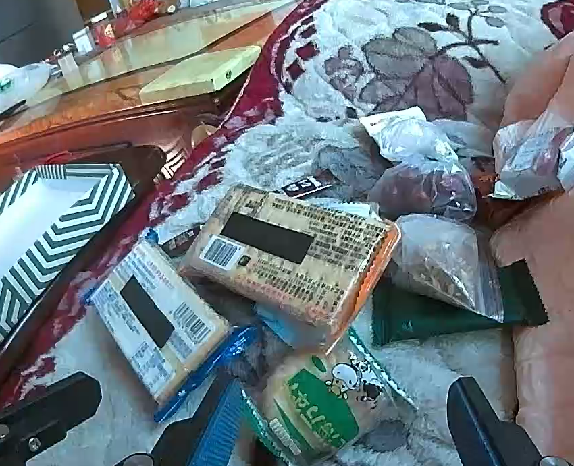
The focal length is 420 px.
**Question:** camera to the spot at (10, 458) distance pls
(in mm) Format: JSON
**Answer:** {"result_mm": 89}

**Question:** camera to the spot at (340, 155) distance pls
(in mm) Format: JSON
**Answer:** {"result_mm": 360}

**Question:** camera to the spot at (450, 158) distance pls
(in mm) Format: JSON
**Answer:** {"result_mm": 265}

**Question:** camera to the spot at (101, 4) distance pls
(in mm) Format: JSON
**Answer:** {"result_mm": 2314}

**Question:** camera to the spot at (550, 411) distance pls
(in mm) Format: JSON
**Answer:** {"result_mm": 150}

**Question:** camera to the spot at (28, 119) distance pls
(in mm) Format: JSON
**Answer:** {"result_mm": 908}

